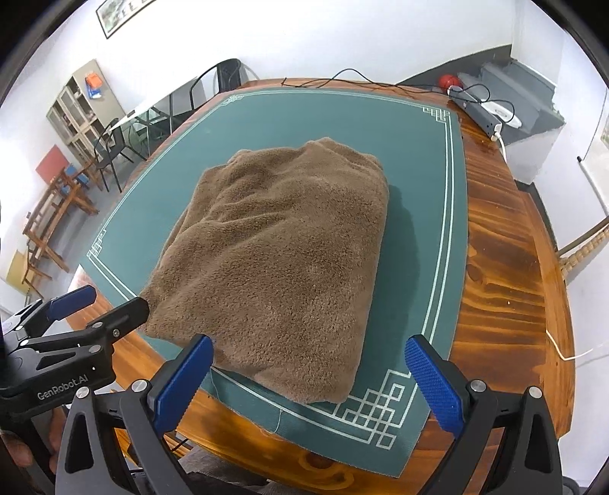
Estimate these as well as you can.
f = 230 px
The distance between the lens and the point at (174, 201) is 38.7 centimeters.
In this photo, of the point at (323, 88) and the point at (497, 237), the one closer to the camera is the point at (497, 237).
Seen from the camera, the point at (195, 296) lies at a depth of 17.7 centimeters.
The z-distance from the camera to the point at (263, 183) is 23.5 centimeters.
Looking through the camera, the point at (289, 314) is about 17.8 centimeters away.
Looking through the camera, the point at (344, 426) is about 19.4 centimeters away.
Going straight from the point at (323, 88) to the point at (497, 237) covers 61.7 centimeters.
